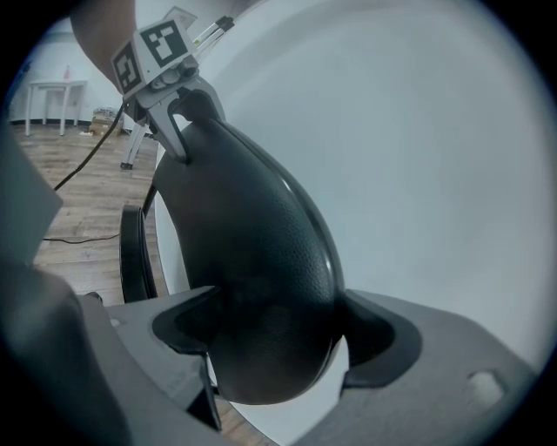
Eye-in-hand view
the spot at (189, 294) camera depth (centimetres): 7.4
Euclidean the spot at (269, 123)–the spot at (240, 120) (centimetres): 7.4
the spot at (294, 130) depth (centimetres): 17.3
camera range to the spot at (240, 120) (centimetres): 21.6
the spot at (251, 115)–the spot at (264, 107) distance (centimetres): 2.7
